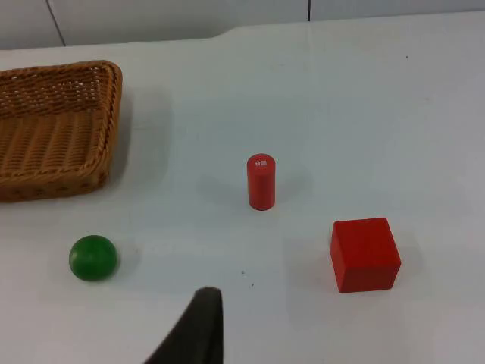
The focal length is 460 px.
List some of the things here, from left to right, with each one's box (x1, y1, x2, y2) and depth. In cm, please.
brown wicker basket: [0, 61, 122, 202]; 59.7 cm
green ball: [69, 235, 117, 281]; 42.9 cm
red cylinder: [247, 154, 276, 211]; 45.3 cm
red cube: [330, 218, 401, 293]; 39.6 cm

